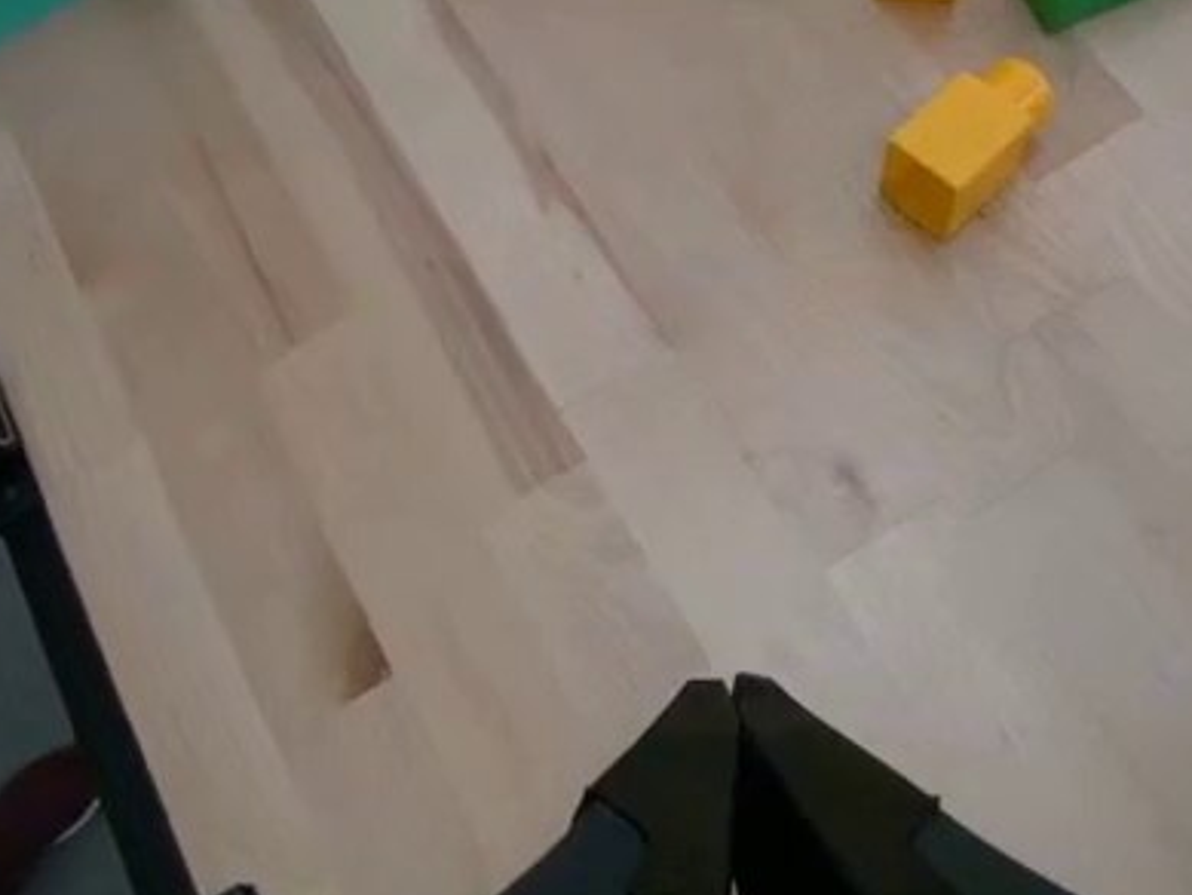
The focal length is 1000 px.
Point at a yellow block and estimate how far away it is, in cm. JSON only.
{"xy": [960, 142], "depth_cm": 32.5}
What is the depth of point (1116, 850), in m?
0.29
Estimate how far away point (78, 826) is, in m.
1.24
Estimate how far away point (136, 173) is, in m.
0.41
